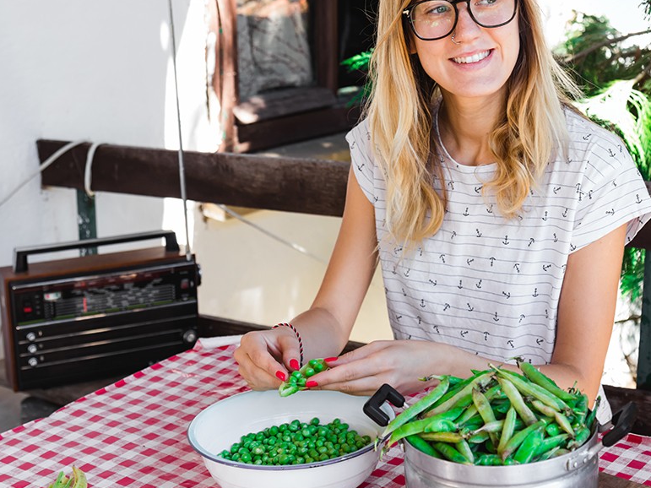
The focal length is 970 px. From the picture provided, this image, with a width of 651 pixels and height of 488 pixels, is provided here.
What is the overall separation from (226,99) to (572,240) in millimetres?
2142

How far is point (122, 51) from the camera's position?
310cm

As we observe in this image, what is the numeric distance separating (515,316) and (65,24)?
1789 millimetres

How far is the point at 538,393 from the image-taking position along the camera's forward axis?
3.54 feet

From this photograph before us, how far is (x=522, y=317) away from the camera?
1.71 m

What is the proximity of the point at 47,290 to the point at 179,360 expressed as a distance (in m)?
0.52

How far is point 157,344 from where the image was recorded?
2366 mm

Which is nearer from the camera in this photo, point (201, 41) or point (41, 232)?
point (41, 232)

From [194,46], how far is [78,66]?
56 centimetres

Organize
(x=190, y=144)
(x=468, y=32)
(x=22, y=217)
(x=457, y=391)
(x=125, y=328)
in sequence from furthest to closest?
(x=190, y=144)
(x=22, y=217)
(x=125, y=328)
(x=468, y=32)
(x=457, y=391)

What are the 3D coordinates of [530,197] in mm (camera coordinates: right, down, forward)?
(357, -81, 1671)

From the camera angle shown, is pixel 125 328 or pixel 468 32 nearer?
pixel 468 32

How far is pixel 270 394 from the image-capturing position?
1476 millimetres

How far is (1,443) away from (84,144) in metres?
1.47

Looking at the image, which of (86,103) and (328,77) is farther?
(328,77)

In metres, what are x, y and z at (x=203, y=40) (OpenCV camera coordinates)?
(-0.43, -0.72, 3.45)

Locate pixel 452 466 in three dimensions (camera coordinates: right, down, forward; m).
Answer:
(0.13, 0.23, 1.02)

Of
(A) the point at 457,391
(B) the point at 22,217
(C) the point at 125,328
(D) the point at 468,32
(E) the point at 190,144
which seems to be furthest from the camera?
(E) the point at 190,144

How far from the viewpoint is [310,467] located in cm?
120

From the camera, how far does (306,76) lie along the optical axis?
13.0ft

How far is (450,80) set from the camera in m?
1.62

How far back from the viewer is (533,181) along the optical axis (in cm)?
166

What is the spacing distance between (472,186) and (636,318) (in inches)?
53.8
